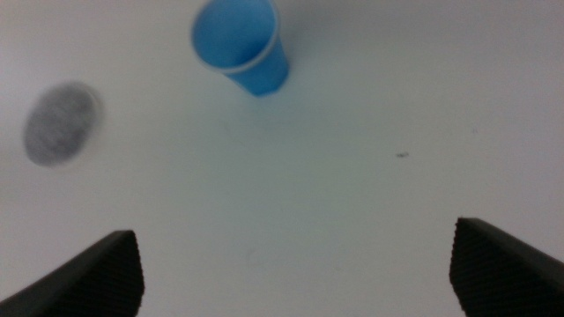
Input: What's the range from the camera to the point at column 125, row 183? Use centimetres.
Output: 36.2 centimetres
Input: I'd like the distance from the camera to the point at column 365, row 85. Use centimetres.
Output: 32.3 centimetres
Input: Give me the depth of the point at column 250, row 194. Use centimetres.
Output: 32.8 centimetres
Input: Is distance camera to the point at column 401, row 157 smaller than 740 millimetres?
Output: Yes
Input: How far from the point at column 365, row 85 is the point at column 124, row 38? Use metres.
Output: 0.247 metres
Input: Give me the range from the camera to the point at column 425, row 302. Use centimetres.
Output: 27.4 centimetres
